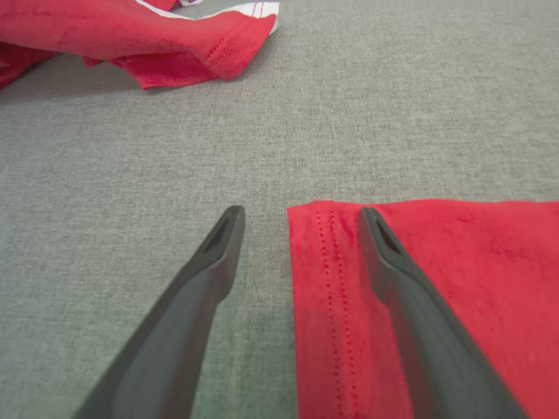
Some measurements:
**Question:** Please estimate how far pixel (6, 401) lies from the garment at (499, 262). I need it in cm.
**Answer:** Approx. 19.2 cm

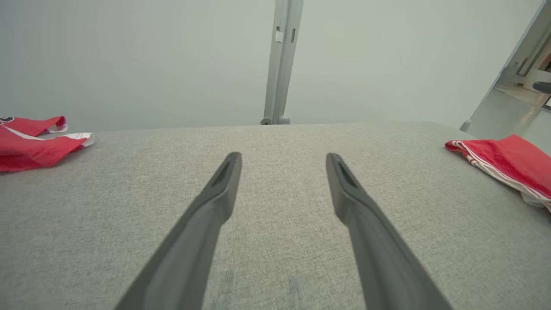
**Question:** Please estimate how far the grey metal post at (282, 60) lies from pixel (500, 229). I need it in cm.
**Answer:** Approx. 56.9 cm

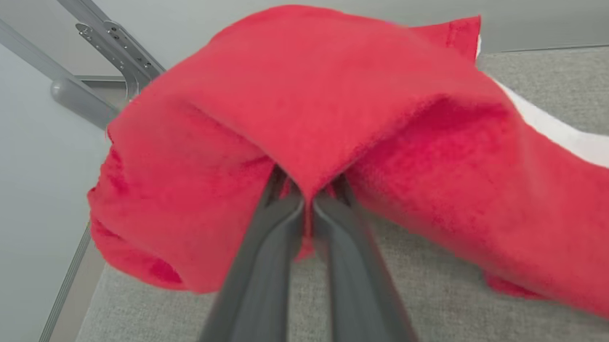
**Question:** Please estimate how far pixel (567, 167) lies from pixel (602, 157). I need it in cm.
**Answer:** Approx. 1.6 cm

